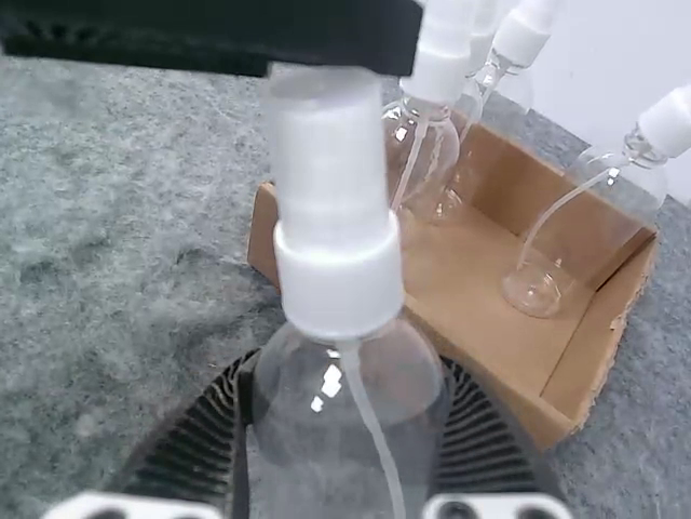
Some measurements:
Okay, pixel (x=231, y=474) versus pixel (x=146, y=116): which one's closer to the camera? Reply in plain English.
The nearer one is pixel (x=231, y=474).
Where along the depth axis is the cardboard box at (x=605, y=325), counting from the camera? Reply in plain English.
I'd say 22.9 cm.
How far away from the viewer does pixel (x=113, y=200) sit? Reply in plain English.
Approximately 25.4 cm.
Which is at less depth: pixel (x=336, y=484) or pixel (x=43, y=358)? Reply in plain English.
Looks like pixel (x=336, y=484).
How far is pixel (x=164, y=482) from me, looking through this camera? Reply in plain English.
8.2 cm.
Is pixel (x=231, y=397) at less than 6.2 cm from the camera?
no
